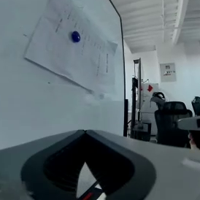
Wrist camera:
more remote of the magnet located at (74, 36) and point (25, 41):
magnet located at (74, 36)
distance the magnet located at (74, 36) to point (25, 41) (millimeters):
138
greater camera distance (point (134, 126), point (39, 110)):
point (134, 126)
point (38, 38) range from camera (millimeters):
154
